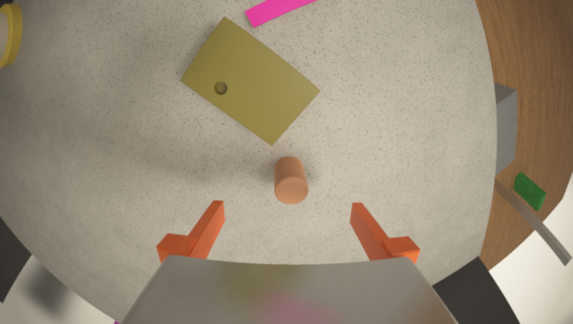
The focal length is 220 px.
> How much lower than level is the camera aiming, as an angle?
61 deg.
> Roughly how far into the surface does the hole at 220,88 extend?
0.007 m.
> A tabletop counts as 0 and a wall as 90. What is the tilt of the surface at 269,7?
0 deg.
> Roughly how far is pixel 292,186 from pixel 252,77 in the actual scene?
0.091 m.
